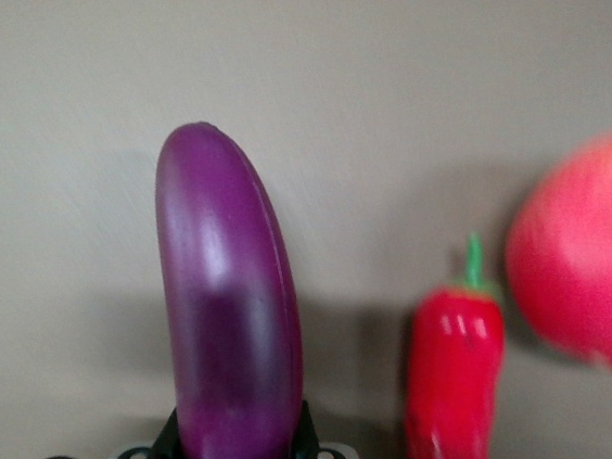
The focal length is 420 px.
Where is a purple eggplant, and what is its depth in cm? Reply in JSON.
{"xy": [225, 263], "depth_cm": 10.5}
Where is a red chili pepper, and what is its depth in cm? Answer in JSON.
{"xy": [456, 353], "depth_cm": 15.0}
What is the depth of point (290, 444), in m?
0.12
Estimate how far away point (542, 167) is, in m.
0.17
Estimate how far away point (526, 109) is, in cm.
17.3
